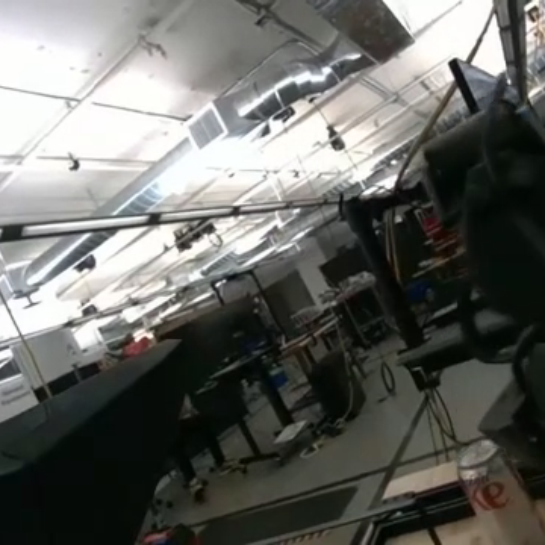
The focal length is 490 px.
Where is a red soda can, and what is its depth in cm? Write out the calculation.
Location: (491, 483)
Endpoints: (475, 511), (522, 487)
Apparent span = sqrt((522 - 475)^2 + (511 - 487)^2) = 53 px
Real span ≈ 6.0 cm
Distance = focal length * real span / apparent span = 490 * 6.0 / 53 = 55.5 cm
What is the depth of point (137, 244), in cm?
516.9
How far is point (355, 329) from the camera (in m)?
5.115
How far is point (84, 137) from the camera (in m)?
3.582
